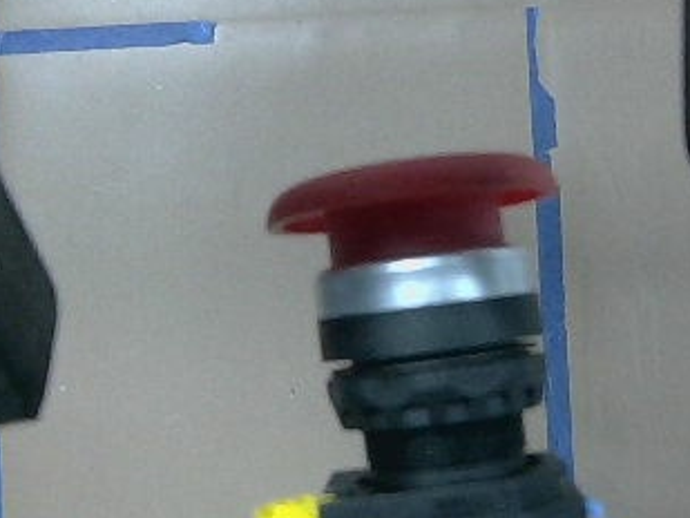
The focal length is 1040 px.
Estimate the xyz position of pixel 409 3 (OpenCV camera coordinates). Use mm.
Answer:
(27, -108, 437)

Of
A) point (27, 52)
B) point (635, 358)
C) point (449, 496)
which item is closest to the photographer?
point (449, 496)

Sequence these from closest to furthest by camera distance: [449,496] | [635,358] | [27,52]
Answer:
[449,496] < [635,358] < [27,52]

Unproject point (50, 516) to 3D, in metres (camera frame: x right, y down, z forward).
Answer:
(-0.124, 0.108, 0.444)

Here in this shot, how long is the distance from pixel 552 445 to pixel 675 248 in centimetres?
9.6

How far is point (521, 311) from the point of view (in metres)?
0.142

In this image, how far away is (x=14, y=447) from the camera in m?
0.447

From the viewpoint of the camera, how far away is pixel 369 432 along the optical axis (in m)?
0.143

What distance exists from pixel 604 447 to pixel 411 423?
30.9cm

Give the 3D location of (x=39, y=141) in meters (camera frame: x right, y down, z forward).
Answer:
(-0.131, -0.050, 0.450)

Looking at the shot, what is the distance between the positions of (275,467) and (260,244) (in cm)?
9.3

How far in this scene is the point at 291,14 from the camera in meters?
0.442

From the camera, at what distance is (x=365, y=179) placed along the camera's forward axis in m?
0.138

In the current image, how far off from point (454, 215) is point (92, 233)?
1.086 ft

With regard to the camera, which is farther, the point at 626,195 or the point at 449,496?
the point at 626,195

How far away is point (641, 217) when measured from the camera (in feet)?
1.398

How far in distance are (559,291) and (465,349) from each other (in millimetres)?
299

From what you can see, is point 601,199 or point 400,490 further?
point 601,199

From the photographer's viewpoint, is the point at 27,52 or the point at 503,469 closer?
the point at 503,469

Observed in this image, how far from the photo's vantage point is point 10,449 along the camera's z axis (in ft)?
1.466

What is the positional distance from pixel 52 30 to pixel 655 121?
0.260m

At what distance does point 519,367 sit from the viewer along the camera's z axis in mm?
140

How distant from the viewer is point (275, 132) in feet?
1.447
